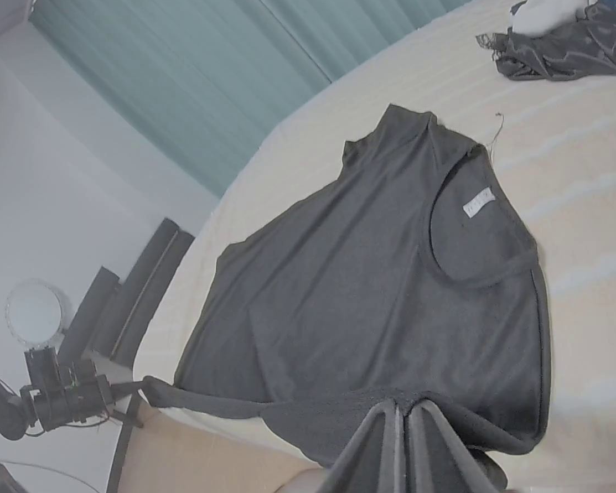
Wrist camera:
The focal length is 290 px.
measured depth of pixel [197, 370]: 473 millimeters
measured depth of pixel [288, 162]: 859 millimeters
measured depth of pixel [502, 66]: 316 millimeters
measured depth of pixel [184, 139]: 2403 millimeters
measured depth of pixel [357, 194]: 409 millimeters
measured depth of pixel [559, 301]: 136 millimeters
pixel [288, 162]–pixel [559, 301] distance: 807 millimeters
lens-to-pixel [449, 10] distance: 1092 millimeters
